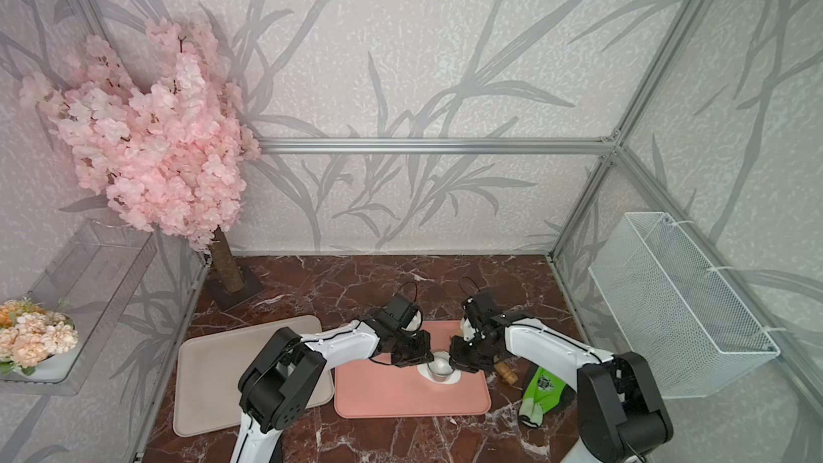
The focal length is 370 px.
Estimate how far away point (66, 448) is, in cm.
71.8
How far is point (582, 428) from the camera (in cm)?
50.7
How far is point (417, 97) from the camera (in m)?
0.90
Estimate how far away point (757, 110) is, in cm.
64.4
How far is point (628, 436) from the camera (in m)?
0.47
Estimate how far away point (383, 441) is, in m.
0.85
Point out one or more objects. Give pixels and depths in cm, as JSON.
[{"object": "white wire mesh basket", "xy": [698, 339], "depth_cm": 60.9}, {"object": "pink cherry blossom tree", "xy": [171, 152], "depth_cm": 70.0}, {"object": "peach flower bouquet", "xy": [20, 335], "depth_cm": 50.3}]
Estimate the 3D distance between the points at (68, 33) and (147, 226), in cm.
40.0
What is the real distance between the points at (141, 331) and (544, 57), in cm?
116.2
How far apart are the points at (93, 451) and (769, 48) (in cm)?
147.0
